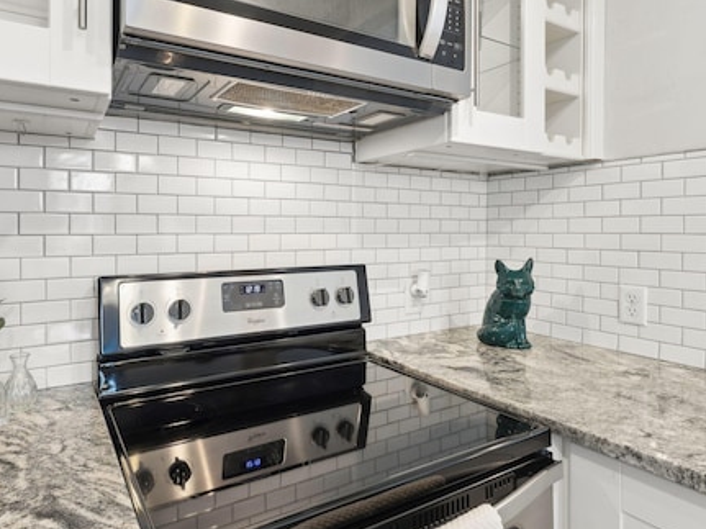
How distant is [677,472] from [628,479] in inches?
4.5

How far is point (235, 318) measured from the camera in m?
1.20

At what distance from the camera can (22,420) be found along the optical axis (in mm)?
875

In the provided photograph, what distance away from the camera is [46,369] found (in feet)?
3.38

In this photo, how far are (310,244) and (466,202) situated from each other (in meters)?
0.72

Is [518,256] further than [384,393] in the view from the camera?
Yes

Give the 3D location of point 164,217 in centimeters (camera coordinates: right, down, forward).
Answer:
(-50, -13, 118)

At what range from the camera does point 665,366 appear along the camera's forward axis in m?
1.47

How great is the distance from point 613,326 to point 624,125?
2.05 feet

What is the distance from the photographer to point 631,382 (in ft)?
4.28

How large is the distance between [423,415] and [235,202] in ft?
2.42

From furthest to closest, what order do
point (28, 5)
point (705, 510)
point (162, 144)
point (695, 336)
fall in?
point (695, 336), point (162, 144), point (705, 510), point (28, 5)

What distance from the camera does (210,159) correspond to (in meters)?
1.25

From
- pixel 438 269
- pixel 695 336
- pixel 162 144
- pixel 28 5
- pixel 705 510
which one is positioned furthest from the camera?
pixel 438 269

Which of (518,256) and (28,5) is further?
(518,256)

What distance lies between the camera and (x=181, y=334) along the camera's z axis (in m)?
1.11

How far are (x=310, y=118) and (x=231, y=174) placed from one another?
271mm

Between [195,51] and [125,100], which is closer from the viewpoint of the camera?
[195,51]

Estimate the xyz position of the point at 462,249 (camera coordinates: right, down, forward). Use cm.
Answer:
(41, -6, 188)

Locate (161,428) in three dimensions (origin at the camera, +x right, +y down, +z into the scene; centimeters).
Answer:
(-41, 35, 97)

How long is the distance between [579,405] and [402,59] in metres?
0.85

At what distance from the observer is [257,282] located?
1.26 metres

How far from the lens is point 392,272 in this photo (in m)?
1.67
